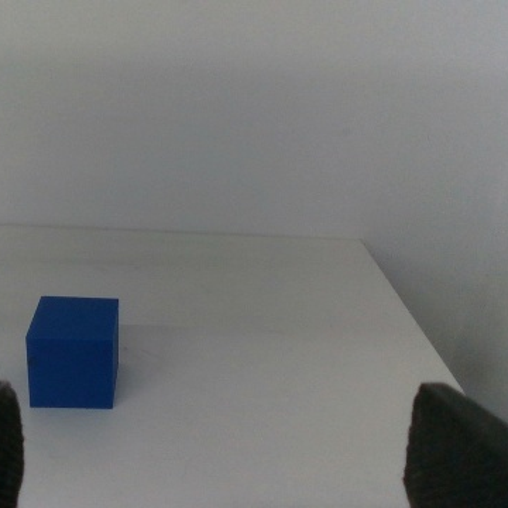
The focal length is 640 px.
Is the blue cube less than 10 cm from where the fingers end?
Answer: no
